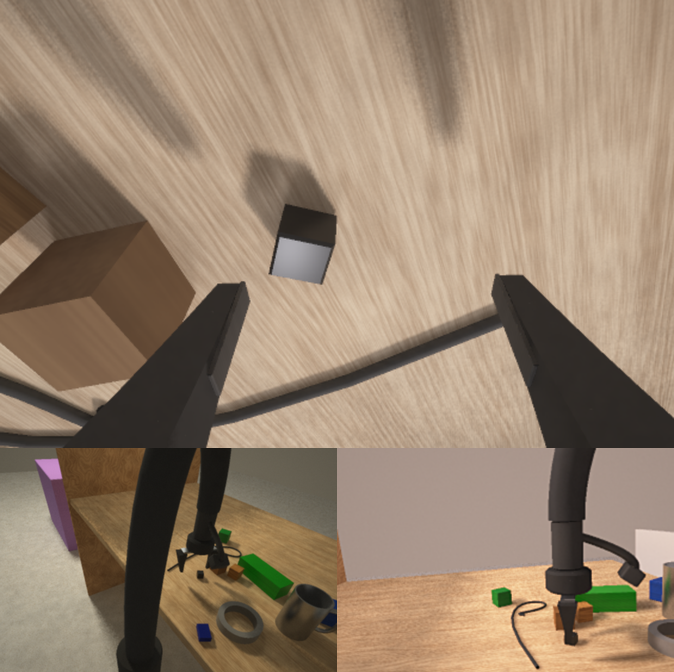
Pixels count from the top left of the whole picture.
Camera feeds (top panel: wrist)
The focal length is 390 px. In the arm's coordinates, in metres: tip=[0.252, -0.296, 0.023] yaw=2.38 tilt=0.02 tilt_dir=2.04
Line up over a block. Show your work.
Block: at (303, 244)
Going straight down, the gripper lands at: (367, 228)
Offset right in the image ≈ -0.022 m
Offset up in the image ≈ 0.008 m (measured parallel to the ground, though from here the point appears below the landing spot)
Image right, in the arm's axes = (cos(yaw), sin(yaw)) = (cos(2.38), sin(2.38)) = (-0.724, 0.690)
Image up, in the arm's axes = (-sin(yaw), cos(yaw)) = (-0.690, -0.724)
Move = offset right * image right + offset up * image up = -0.022 * (-0.724, 0.690) + 0.008 * (-0.690, -0.724) = (0.010, -0.021) m
Target = tip + move = (0.252, -0.296) + (0.010, -0.021) = (0.262, -0.317) m
Distance to move = sqrt(0.010^2 + (-0.021)^2) = 0.023 m
Already lined up (within 0.02 m)? 0.023 >= 0.02, so no
